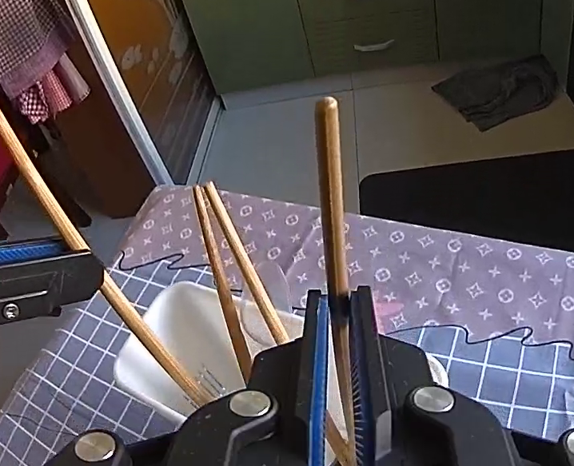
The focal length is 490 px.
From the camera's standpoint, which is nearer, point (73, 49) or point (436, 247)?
point (436, 247)

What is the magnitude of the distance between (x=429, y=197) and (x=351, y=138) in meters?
0.400

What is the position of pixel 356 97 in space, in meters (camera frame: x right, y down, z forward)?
(0.264, -0.517, 1.816)

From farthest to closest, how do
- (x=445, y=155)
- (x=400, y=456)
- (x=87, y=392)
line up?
1. (x=445, y=155)
2. (x=87, y=392)
3. (x=400, y=456)

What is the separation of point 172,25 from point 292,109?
56.5 cm

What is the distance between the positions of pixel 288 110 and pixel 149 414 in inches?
63.43

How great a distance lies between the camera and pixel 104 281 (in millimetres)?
168

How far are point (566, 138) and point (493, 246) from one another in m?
1.278

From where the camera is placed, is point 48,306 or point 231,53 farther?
point 231,53

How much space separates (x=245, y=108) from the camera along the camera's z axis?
76.18 inches

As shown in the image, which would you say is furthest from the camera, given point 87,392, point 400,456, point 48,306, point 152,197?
point 152,197

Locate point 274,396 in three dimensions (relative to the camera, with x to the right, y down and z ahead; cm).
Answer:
(-0.3, 3.0, 8.7)

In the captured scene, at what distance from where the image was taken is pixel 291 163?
1.650 m

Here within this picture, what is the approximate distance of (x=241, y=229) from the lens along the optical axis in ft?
1.594

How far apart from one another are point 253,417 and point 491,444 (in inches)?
1.50

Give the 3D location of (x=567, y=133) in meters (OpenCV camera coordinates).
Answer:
(0.920, -0.314, 1.412)

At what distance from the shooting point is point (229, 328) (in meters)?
0.235

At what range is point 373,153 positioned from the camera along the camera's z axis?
1589 millimetres

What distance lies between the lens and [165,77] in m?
1.511

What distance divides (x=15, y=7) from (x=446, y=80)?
1.487m

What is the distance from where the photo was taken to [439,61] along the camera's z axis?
1.694 meters

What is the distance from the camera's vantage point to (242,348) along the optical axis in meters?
0.240

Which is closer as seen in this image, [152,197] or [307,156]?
[152,197]
